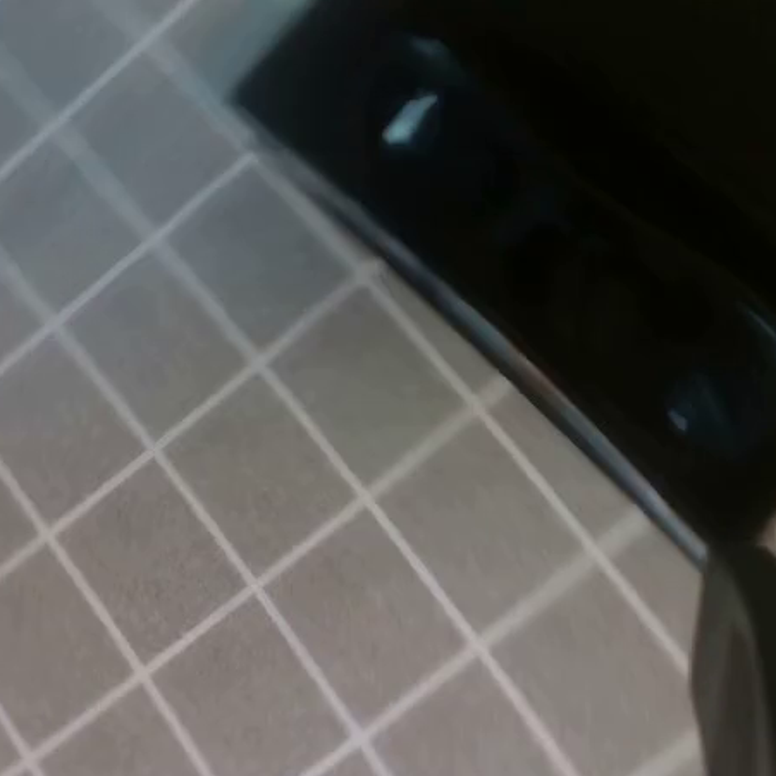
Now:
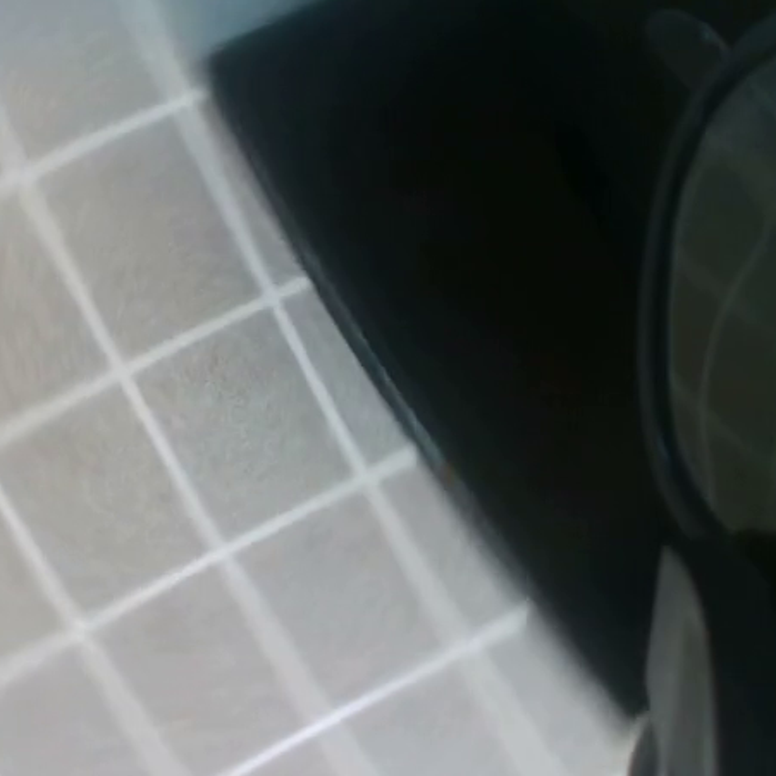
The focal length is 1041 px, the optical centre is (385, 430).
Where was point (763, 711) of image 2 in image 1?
on the gripper
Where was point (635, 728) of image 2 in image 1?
hidden
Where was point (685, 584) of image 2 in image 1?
on the gripper
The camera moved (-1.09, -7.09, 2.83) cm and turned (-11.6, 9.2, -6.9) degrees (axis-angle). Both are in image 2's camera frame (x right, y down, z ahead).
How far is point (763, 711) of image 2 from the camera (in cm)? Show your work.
Match in image 1: it moves with the camera, so can't triangulate
Depth ≈ 6.3 cm
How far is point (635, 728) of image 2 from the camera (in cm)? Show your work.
Match in image 1: hidden, so can't triangulate
Depth ≈ 26.8 cm
